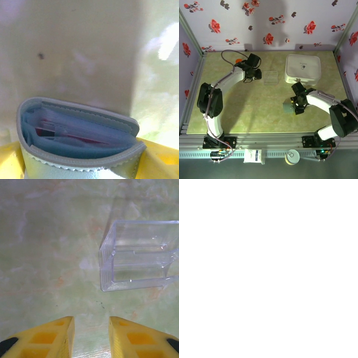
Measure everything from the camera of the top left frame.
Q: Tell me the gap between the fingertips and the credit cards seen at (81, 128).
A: 2.0 cm
